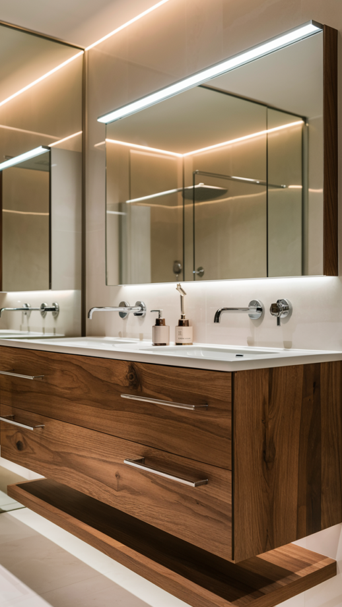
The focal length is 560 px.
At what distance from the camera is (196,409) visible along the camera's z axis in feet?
4.67

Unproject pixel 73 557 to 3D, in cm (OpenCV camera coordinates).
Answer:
(-39, 102, 225)

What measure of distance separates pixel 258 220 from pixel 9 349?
1181mm

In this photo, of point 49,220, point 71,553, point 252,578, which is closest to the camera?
point 252,578

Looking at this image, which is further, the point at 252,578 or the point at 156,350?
the point at 156,350

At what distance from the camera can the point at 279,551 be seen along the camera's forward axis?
1.73 meters

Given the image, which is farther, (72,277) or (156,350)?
(72,277)

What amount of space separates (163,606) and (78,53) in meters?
2.59

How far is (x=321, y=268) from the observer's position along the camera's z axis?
1.64 meters

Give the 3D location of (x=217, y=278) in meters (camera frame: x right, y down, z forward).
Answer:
(0.17, -0.09, 2.02)

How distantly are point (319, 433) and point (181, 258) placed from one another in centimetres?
92

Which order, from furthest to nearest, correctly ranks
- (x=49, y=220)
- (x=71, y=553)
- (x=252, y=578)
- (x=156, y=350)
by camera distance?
(x=49, y=220)
(x=71, y=553)
(x=156, y=350)
(x=252, y=578)

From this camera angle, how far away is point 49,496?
89.5 inches

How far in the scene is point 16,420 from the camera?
7.52 feet

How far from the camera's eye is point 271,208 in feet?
6.00

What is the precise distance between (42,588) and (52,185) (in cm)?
182

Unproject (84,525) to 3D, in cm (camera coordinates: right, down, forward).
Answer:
(-30, 77, 194)

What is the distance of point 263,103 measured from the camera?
6.09ft

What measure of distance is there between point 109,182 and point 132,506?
60.1 inches

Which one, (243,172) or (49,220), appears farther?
(49,220)

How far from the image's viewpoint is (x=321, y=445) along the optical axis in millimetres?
1567

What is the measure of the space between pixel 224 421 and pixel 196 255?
92 cm

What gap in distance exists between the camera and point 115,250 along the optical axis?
8.52ft
